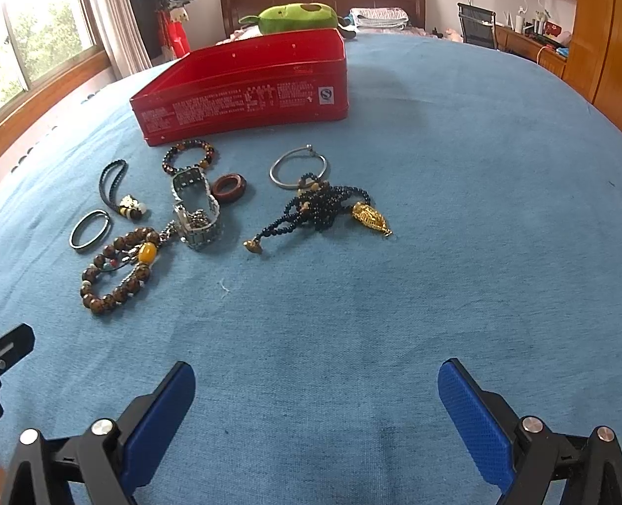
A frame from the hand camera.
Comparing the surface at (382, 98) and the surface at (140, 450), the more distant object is the surface at (382, 98).
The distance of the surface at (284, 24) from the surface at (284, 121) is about 44.5 cm.
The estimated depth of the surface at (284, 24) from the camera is 54.0 cm.
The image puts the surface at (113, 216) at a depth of 24.4 cm.
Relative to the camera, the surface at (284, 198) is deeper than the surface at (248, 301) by 5.4 cm.
